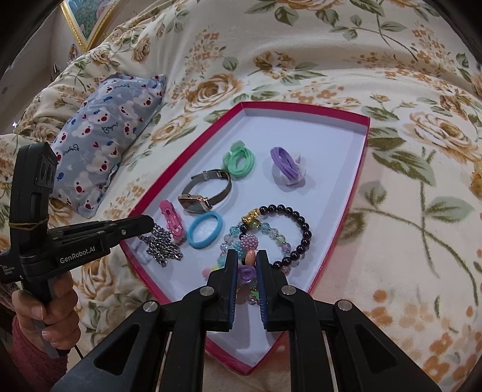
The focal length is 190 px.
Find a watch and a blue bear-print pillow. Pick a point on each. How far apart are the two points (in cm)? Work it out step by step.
Watch: pixel (193, 203), depth ≈ 19.4 cm
Blue bear-print pillow: pixel (94, 130), depth ≈ 37.9 cm
Difference in the image plane ≈ 44.9 cm
Depth difference = 37.9 - 19.4 = 18.5 cm
Distance = sqrt(difference in the image plane^2 + depth difference^2) = sqrt(44.9^2 + 18.5^2) = 48.6 cm
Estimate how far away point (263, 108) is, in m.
0.271
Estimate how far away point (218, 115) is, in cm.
38.1
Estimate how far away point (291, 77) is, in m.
0.352
